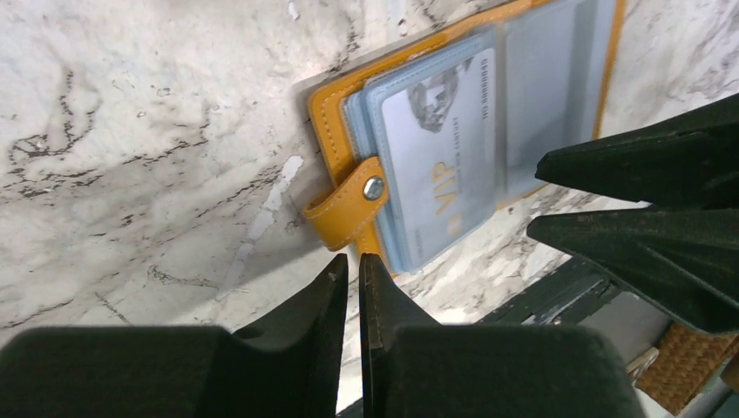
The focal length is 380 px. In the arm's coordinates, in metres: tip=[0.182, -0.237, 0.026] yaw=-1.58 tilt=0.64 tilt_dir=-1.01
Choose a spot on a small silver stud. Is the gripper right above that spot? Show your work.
Small silver stud: at (374, 187)
Where the gripper would land: (334, 239)
Gap right in the picture ~ 0.009 m
Gap up in the picture ~ 0.030 m
Picture right, in the arm's axes = (cos(yaw), sin(yaw)) = (cos(-1.58), sin(-1.58)) = (-0.009, -1.000)
Picture up, in the arm's axes = (-sin(yaw), cos(yaw)) = (1.000, -0.009)
Move = gap right * picture right + gap up * picture up = 0.009 * (-0.009, -1.000) + 0.030 * (1.000, -0.009) = (0.030, -0.009) m
Target = tip + move = (0.182, -0.237) + (0.030, -0.009) = (0.212, -0.246) m
Distance to move = sqrt(0.030**2 + (-0.009)**2) = 0.031 m
Lined up (within 0.02 m)? 0.031 >= 0.02, so no
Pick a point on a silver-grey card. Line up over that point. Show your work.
Silver-grey card: at (436, 157)
Where the gripper would land: (334, 239)
Gap right in the picture ~ 0.039 m
Gap up in the picture ~ 0.034 m
Picture right, in the arm's axes = (cos(yaw), sin(yaw)) = (cos(-1.58), sin(-1.58)) = (-0.009, -1.000)
Picture up, in the arm's axes = (-sin(yaw), cos(yaw)) = (1.000, -0.009)
Move = gap right * picture right + gap up * picture up = 0.039 * (-0.009, -1.000) + 0.034 * (1.000, -0.009) = (0.034, -0.039) m
Target = tip + move = (0.182, -0.237) + (0.034, -0.039) = (0.216, -0.276) m
Distance to move = sqrt(0.034**2 + (-0.039)**2) = 0.052 m
Lined up to begin with (within 0.02 m)? 0.052 >= 0.02, so no
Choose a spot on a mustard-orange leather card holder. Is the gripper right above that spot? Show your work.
Mustard-orange leather card holder: at (331, 122)
Where the gripper would land: (334, 239)
Gap right in the picture ~ -0.004 m
Gap up in the picture ~ 0.055 m
Picture right, in the arm's axes = (cos(yaw), sin(yaw)) = (cos(-1.58), sin(-1.58)) = (-0.009, -1.000)
Picture up, in the arm's axes = (-sin(yaw), cos(yaw)) = (1.000, -0.009)
Move = gap right * picture right + gap up * picture up = -0.004 * (-0.009, -1.000) + 0.055 * (1.000, -0.009) = (0.055, 0.004) m
Target = tip + move = (0.182, -0.237) + (0.055, 0.004) = (0.237, -0.233) m
Distance to move = sqrt(0.055**2 + 0.004**2) = 0.055 m
Lined up (within 0.02 m)? 0.055 >= 0.02, so no
